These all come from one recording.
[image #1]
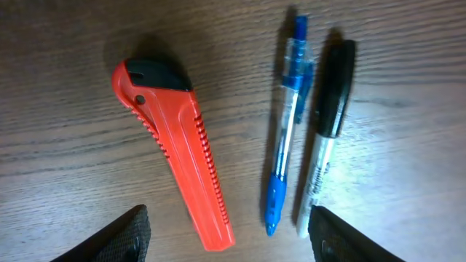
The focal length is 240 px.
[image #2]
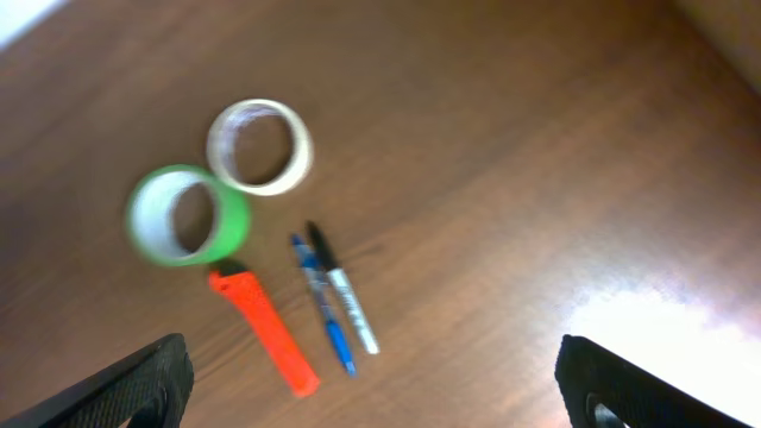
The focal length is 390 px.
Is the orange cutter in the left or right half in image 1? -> left
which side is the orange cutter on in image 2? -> left
